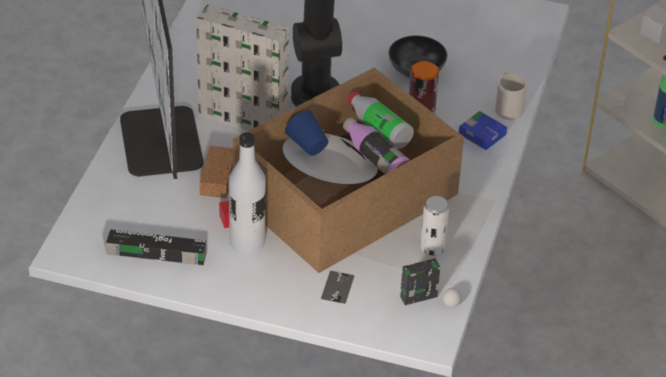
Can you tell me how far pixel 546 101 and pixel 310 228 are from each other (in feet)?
5.61

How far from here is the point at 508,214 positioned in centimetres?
492.2

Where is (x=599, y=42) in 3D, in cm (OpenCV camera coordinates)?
(81.7, -44.6, 549.2)

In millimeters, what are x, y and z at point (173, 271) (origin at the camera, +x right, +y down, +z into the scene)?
(-338, 175, 3793)

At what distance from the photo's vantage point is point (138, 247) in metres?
3.79

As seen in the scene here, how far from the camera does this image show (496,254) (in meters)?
4.81

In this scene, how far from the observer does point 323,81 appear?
4149mm

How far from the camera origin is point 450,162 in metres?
3.90

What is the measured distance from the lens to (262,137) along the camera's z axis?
389.3cm

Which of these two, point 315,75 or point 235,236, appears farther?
point 315,75

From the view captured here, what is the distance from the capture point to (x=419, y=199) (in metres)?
3.90

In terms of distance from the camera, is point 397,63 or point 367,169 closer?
point 367,169

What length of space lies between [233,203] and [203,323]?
0.91 metres

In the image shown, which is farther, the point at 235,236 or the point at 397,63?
the point at 397,63

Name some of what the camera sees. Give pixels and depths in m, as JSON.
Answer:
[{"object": "bottle", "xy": [375, 147], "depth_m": 3.873}, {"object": "box", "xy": [156, 247], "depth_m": 3.795}]

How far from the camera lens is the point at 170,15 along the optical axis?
217.56 inches

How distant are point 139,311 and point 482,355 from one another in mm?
887

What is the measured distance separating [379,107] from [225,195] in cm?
39.2
